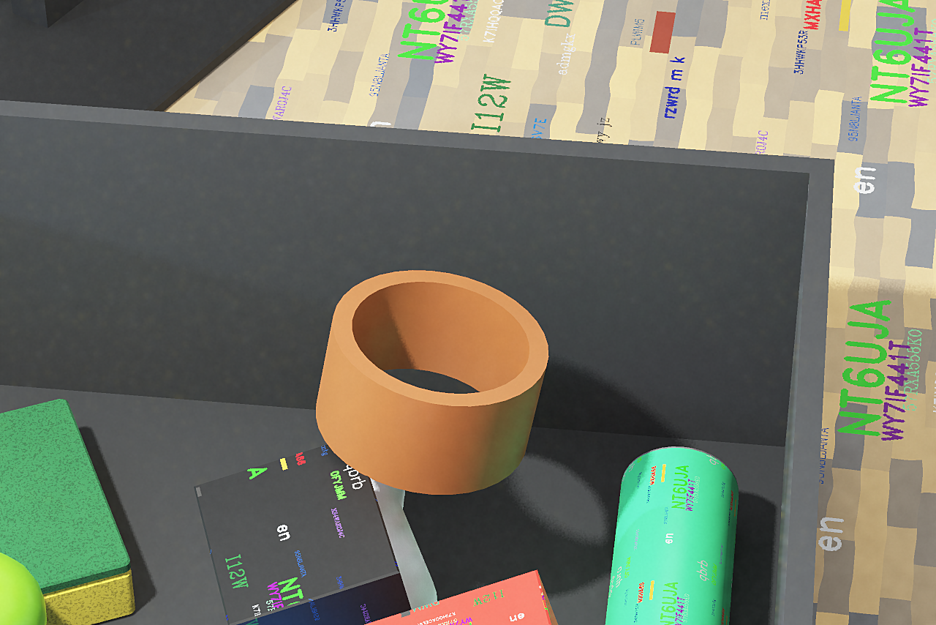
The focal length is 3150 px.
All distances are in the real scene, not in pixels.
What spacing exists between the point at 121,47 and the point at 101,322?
0.267 metres

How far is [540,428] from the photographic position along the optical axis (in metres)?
1.489

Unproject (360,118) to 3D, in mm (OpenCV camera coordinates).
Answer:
(-57, -103, 1669)

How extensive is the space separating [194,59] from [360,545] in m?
0.476

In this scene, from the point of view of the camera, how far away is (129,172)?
4.635 ft

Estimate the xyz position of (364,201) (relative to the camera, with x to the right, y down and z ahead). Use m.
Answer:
(-0.046, -0.050, 1.408)

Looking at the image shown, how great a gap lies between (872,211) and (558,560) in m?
0.297

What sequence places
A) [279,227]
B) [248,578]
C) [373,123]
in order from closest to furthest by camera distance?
[248,578] < [279,227] < [373,123]

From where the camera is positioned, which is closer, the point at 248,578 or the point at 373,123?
the point at 248,578

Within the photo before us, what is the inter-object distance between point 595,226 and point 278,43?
14.56 inches

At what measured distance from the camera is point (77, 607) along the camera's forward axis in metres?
1.385

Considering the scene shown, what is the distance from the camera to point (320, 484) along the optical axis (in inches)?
51.94

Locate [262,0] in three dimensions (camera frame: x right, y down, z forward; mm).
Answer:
(-113, -171, 1730)

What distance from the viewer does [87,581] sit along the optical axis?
4.518 ft

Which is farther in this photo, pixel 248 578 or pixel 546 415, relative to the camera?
pixel 546 415

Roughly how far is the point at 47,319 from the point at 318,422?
20.0 cm

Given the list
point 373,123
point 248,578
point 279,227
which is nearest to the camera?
point 248,578

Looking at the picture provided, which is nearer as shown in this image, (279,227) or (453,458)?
(453,458)

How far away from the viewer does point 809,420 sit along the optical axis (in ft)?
4.111

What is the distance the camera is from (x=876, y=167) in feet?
5.370

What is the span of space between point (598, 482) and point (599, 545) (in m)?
0.040

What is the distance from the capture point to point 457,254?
4.668ft

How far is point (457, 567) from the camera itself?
4.668 ft
